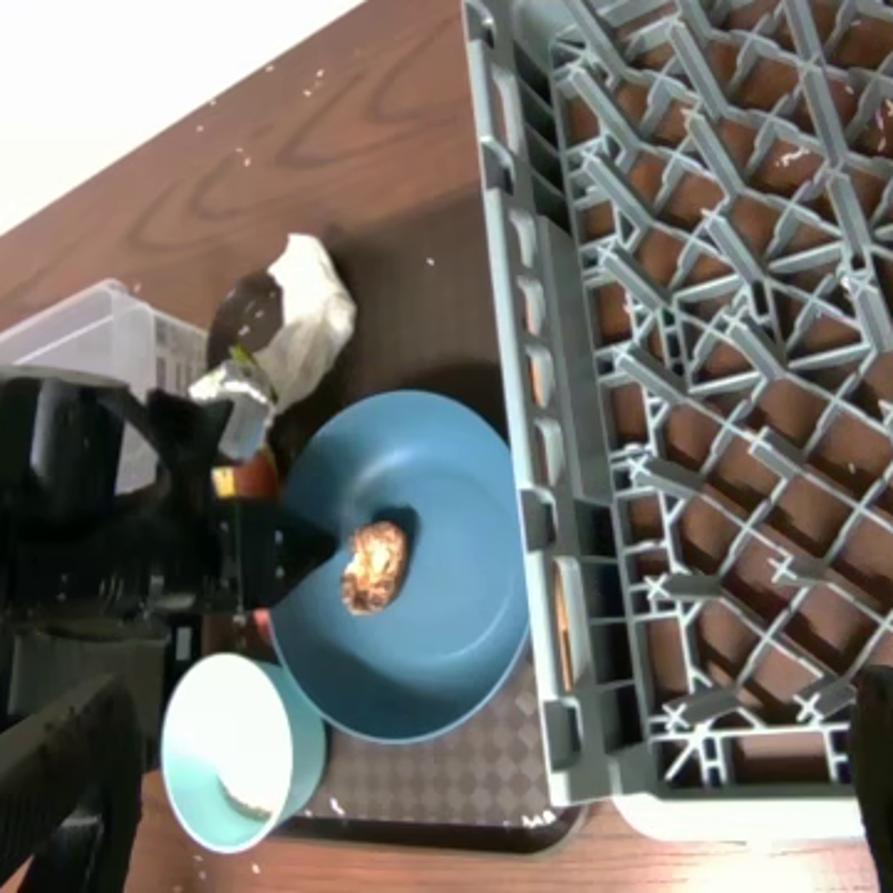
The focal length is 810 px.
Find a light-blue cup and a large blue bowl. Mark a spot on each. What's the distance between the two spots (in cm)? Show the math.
Light-blue cup: pixel (241, 730), depth: about 55.1 cm
Large blue bowl: pixel (405, 462), depth: about 53.0 cm
Offset across the image: about 21.8 cm
Depth offset = 55.1 - 53.0 = 2.1 cm
Straight-line distance = sqrt(offset across the image^2 + depth offset^2) = sqrt(21.8^2 + 2.1^2) = 21.9 cm
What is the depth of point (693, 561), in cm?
42.2
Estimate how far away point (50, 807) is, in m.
0.075
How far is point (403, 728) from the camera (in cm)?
45.9
